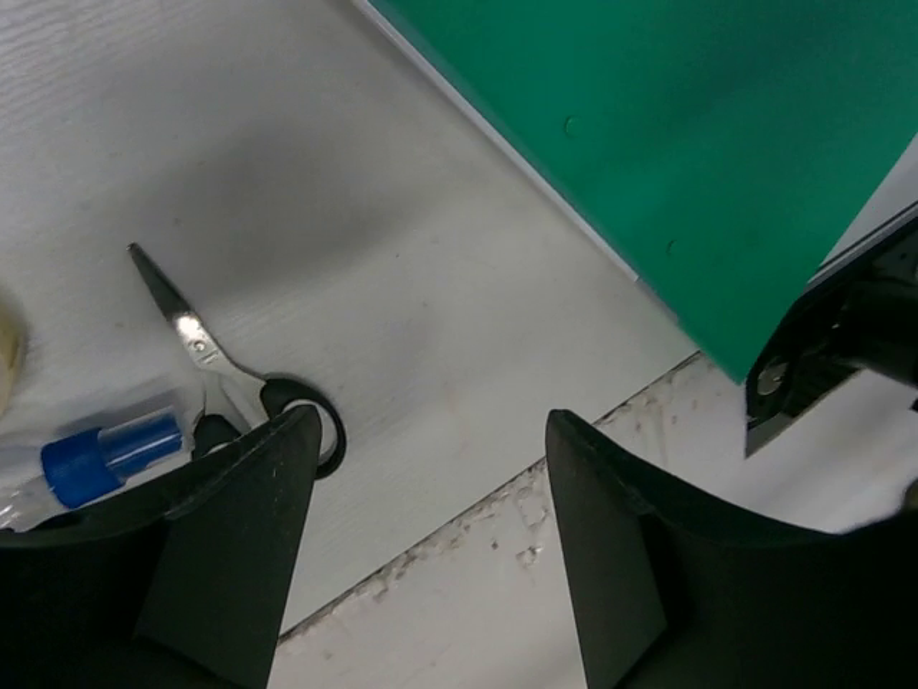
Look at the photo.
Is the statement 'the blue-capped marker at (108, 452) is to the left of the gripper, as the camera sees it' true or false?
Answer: true
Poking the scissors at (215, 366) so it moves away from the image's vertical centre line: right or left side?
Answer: right
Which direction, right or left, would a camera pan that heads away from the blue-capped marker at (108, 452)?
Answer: right
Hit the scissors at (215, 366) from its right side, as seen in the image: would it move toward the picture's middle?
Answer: no
